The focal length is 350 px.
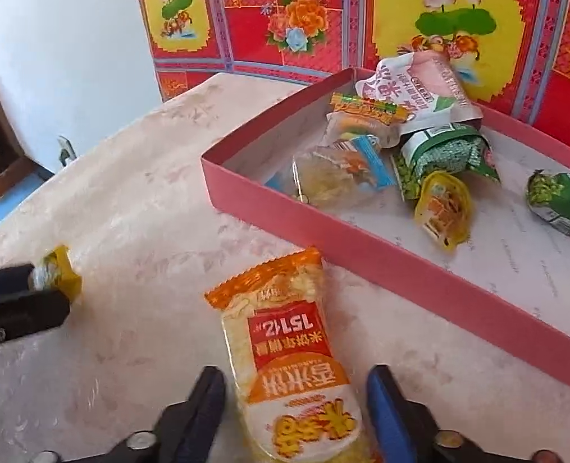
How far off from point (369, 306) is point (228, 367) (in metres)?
0.064

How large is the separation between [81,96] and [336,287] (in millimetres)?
738

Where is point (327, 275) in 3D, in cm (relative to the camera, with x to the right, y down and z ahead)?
(1.9, 2.0, 15.4)

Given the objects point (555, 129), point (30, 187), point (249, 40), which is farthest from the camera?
point (30, 187)

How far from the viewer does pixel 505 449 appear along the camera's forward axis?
91 mm

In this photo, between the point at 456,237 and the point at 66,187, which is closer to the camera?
the point at 456,237

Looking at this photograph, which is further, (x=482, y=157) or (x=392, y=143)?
(x=392, y=143)

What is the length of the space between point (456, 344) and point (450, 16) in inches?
8.83

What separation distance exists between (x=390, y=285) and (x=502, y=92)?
18.9 cm

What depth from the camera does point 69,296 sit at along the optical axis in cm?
13.3

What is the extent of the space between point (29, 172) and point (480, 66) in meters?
1.852

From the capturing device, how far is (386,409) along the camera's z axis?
8.5 centimetres

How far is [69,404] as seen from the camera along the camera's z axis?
0.114 metres

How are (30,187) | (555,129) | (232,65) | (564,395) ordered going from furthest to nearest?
(30,187)
(232,65)
(555,129)
(564,395)

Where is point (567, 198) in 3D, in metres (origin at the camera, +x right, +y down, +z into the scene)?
(0.160, -0.026, 0.148)

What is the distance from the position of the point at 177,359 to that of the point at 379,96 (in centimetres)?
20.0

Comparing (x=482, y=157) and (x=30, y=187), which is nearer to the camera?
(x=482, y=157)

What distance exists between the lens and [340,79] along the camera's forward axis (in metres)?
0.254

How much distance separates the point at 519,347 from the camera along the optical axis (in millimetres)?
111

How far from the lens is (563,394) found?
0.329ft

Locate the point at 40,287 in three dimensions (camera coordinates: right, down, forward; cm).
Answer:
(-11.4, 2.1, 13.0)

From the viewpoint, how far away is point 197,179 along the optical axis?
21.2cm

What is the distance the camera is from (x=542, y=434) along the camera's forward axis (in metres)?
0.091
